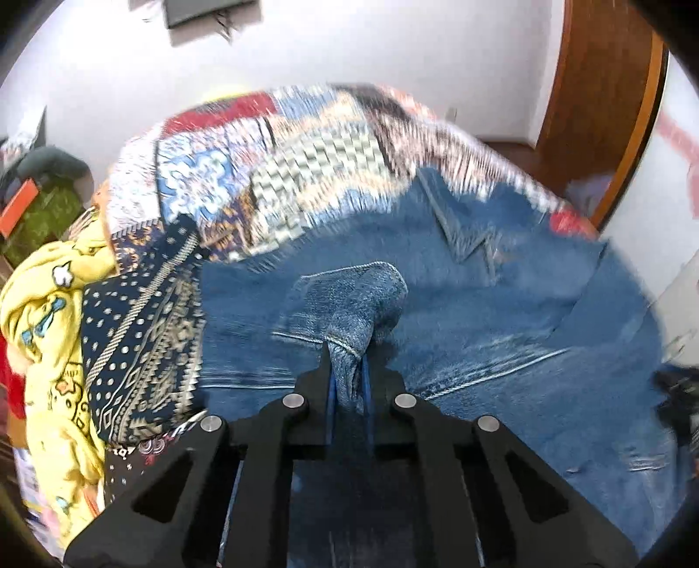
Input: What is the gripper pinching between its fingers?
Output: A fold of blue denim
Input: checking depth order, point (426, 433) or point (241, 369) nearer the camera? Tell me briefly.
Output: Comparing how far point (426, 433) and point (241, 369) are from the camera, the nearer is point (426, 433).
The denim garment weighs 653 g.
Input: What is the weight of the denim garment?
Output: 653 g
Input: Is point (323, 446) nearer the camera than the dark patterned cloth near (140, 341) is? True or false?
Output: True.
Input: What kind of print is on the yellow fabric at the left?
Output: Cartoon-like figures
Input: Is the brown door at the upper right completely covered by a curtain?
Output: No
